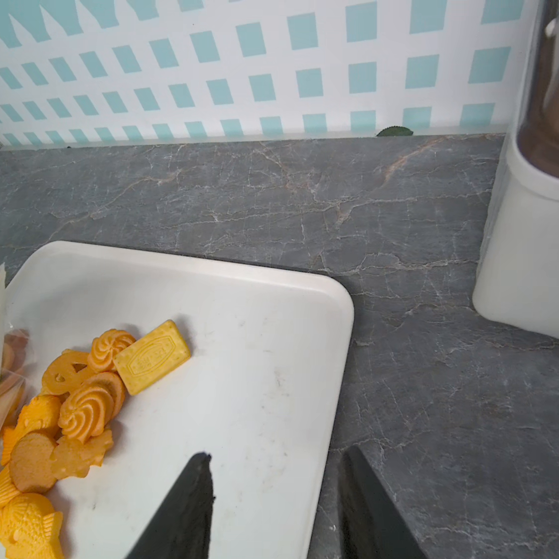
1. Tell me which way, left or right, the TCP should go for the white tray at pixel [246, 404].
left
2. If the gripper moves 0.26 m in the direction it points, is it still short of the white tray, or not?
Nope.
